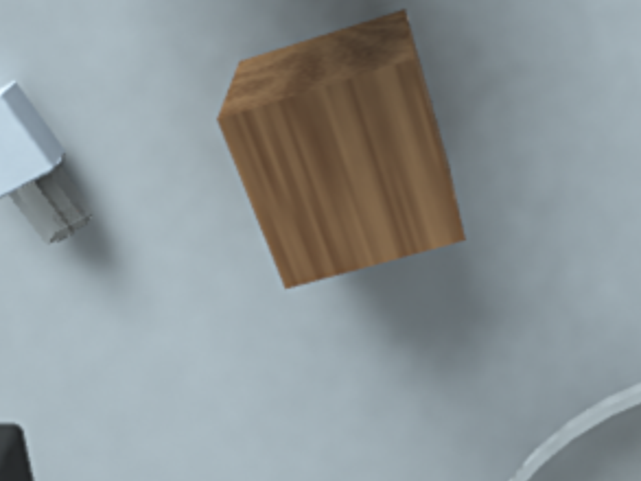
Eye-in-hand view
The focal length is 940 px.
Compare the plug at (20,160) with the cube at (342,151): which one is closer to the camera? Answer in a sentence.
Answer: Of the plug at (20,160) and the cube at (342,151), nearest the camera position is the cube.
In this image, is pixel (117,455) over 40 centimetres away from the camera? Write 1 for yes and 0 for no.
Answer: 0
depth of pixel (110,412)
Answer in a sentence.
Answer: Measured from the camera, pixel (110,412) is 25.7 centimetres away.
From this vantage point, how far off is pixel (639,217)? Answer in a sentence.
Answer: Looking through the camera, pixel (639,217) is about 22.5 centimetres away.
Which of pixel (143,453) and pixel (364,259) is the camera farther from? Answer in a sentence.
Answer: Of pixel (143,453) and pixel (364,259), the camera is farther from pixel (143,453).
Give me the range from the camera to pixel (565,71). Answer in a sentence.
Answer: The distance from the camera to pixel (565,71) is 21.0 centimetres.
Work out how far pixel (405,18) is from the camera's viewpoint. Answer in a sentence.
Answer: Pixel (405,18) has a depth from the camera of 19.8 centimetres.
